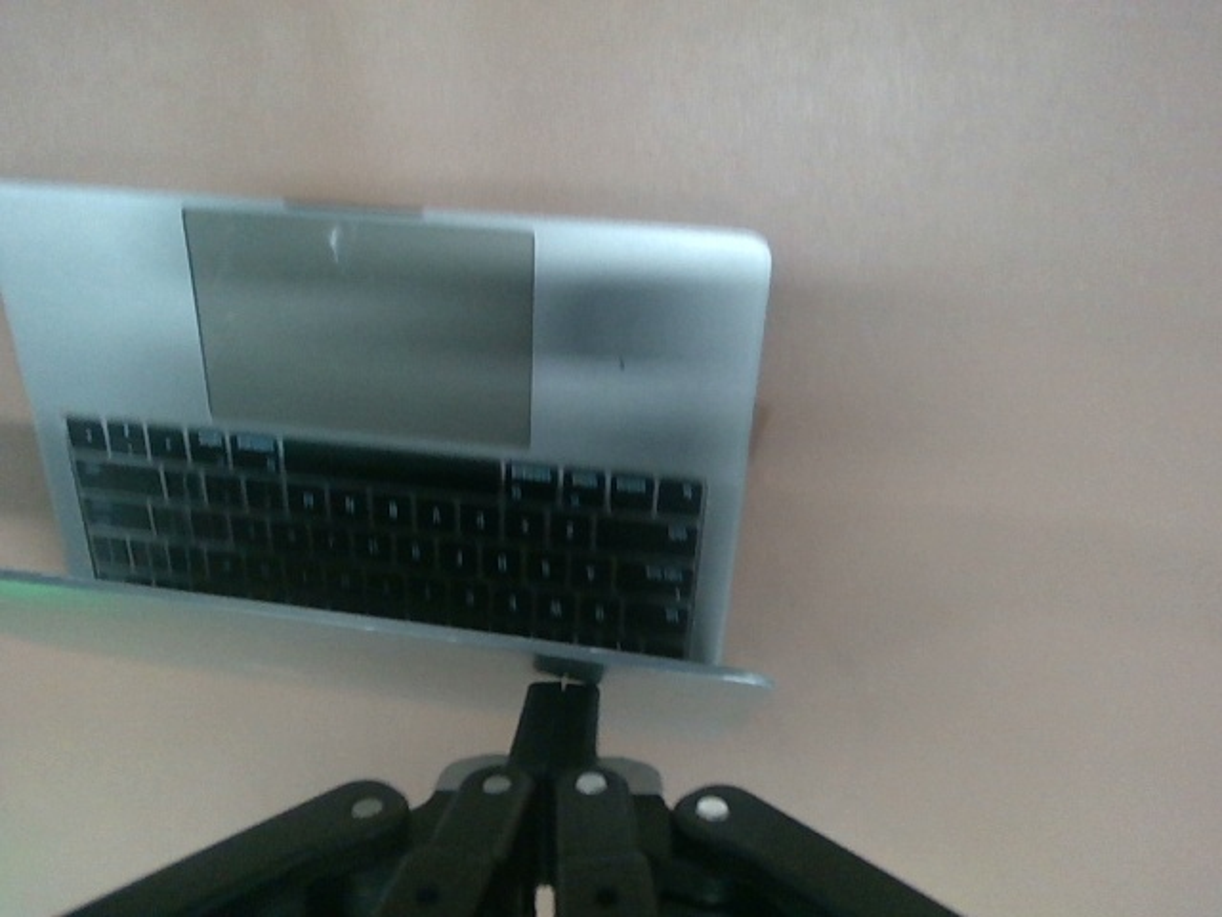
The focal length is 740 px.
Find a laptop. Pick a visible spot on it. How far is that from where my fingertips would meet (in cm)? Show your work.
Where the fingertips would meet: pixel (567, 730), depth ≈ 16.4 cm
Laptop: pixel (409, 421), depth ≈ 29.0 cm
Forward = object depth - fingertip depth = 29.0 - 16.4 = 12.6 cm
Right of the fingertips ≈ -7.0 cm
Down from the fingertips ≈ -7.6 cm
Total distance = √(forward² + right² + down²) = √(12.6² + (-7.0)² + (-7.6)²) = 16.3 cm
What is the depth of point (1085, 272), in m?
0.249
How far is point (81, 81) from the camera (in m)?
0.269
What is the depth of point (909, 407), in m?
0.272
